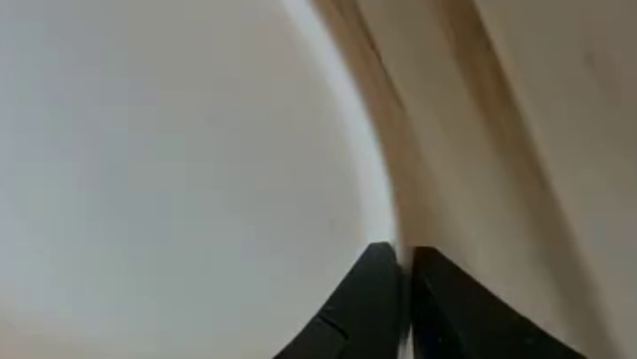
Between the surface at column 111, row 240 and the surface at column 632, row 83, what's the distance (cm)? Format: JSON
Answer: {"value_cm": 18.5}
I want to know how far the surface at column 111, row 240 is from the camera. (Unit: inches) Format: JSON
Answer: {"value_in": 5.5}
